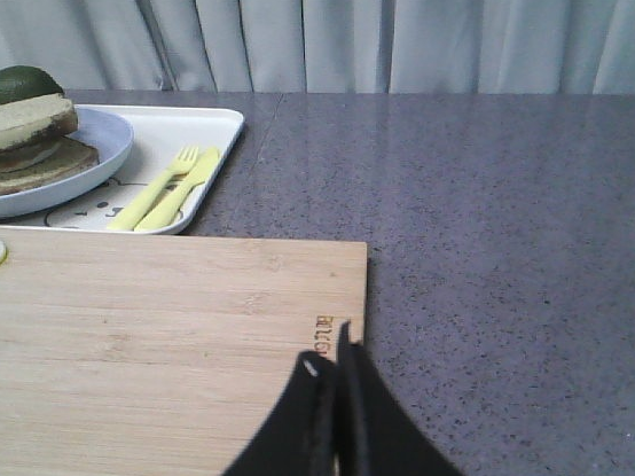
quick check: point (506, 209) or point (99, 110) closer to cam?
=> point (506, 209)
In this picture, how far from the camera is point (478, 258)?
=> 0.422 meters
Let me know the depth of point (39, 103).
=> 0.509 meters
which is nearer, point (94, 335) or point (434, 273)
=> point (94, 335)
If you stretched a string from point (39, 103) straight to point (506, 209), how long would it be?
=> 0.420 meters
Give me the range from the camera to point (318, 426).
=> 0.084 meters
